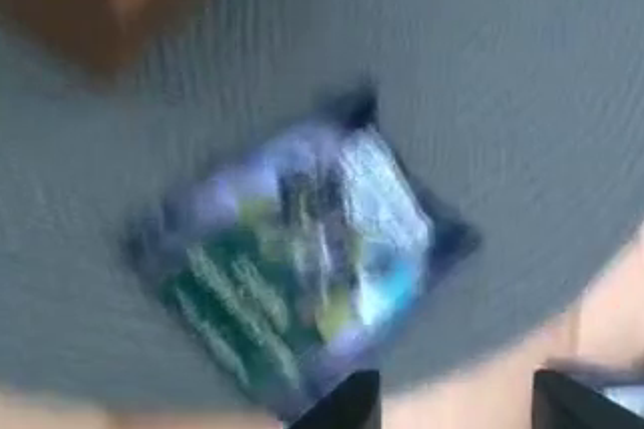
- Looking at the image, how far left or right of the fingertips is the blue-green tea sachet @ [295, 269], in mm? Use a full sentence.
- The side offset from the fingertips to the blue-green tea sachet @ [295, 269] works out to 36 millimeters left.
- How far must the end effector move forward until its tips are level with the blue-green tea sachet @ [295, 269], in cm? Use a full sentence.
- Moving straight along its axis, the tool tip reaches the level of the blue-green tea sachet @ [295, 269] after 5.6 centimeters.
